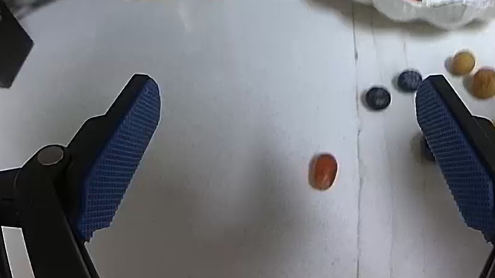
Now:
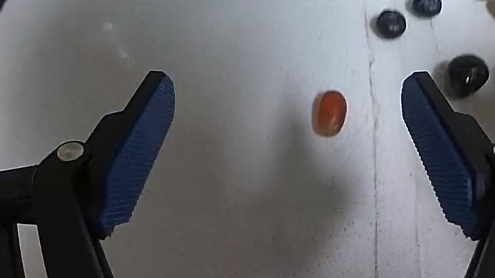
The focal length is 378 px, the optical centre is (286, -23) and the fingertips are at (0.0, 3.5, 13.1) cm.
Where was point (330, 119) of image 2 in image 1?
[323, 176]
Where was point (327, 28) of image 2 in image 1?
[323, 98]
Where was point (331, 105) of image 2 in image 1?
[324, 165]
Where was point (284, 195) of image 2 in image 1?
[282, 235]
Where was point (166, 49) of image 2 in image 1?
[174, 103]
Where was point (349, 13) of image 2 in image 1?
[343, 86]
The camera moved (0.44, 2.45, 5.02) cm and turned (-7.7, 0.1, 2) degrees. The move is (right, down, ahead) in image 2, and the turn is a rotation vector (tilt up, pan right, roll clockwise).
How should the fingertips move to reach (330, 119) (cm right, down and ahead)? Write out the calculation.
Same point in image 1: (323, 176)
Lens distortion: too large to triangulate
Estimated depth ≈ 21.3 cm
Right of the camera ≈ 2.6 cm
Down from the camera ≈ 8.5 cm
From the fingertips = (right, down, depth) − fingertips = (2.6, 8.5, 21.3) − (0.0, 3.5, 13.1) = (2.6, 5.0, 8.2) cm
Between the fingers? no
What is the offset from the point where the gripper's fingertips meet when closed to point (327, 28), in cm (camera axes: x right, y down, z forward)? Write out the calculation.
Same point in image 1: (323, 98)
Lens distortion: too large to triangulate
Estimated depth ≈ 27.6 cm
Right of the camera = (x − centre x) × depth ÷ focal length = (327 − 286) × 27.6 ÷ 378 = 3.0 cm
Down from the camera = (y − centre y) × depth ÷ focal length = (28 − (-23)) × 27.6 ÷ 378 = 3.7 cm
From the fingertips = (right, down, depth) − fingertips = (3.0, 3.7, 27.6) − (0.0, 3.5, 13.1) = (3.0, 0.2, 14.5) cm
Between the fingers? no
